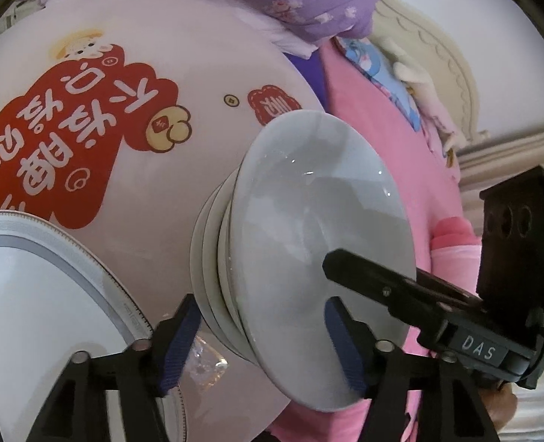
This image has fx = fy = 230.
Query: Give me the range from the camera to the spot at (155, 82). Reply in plain English.
Result: Approximately 211mm.
Query: Which sits closer to the camera, the spot at (173, 252) or the spot at (221, 156), in this frame? Reply in plain English.
Result: The nearer one is the spot at (173, 252).
Query: Need the closer of the spot at (187, 179) and the spot at (421, 96) to the camera. Reply in plain English.
Result: The spot at (187, 179) is in front.
Query: Is it the spot at (297, 100) or the spot at (182, 231) that's closer to the camera? Reply in plain English.
Result: I'd say the spot at (182, 231).
Query: Distance from the spot at (297, 100) to the spot at (155, 82)? Reply in plain English.
Result: Best guess: 200mm.
Query: Please determine how far apart the spot at (173, 252) and the spot at (187, 179) are. Reply in plain English.
Result: I'd say 68mm.
